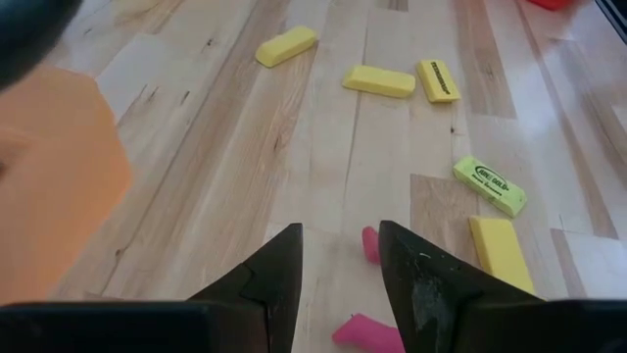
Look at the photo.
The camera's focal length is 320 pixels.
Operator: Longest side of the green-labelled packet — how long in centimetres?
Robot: Approx. 5.0cm
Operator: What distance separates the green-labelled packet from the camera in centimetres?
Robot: Approx. 21.2cm
